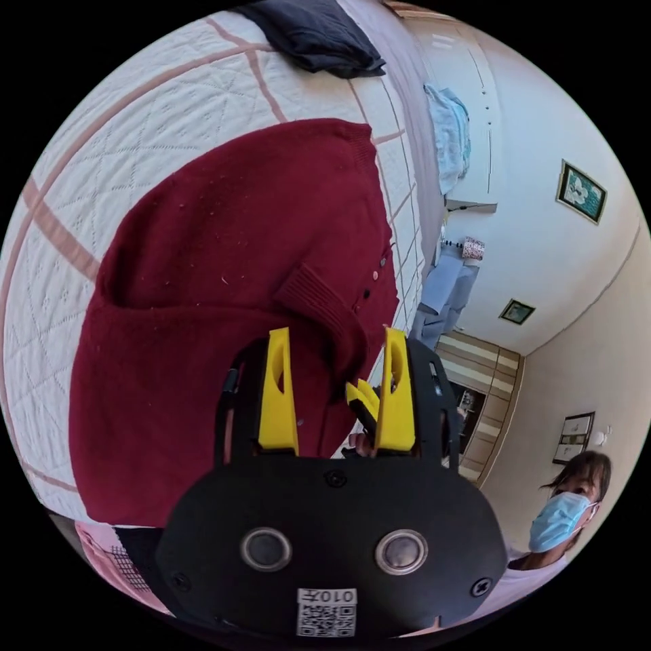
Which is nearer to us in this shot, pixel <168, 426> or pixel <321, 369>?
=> Pixel <168, 426>
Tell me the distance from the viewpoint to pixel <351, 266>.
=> 9.6 inches
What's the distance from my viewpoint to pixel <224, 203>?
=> 3.7 inches
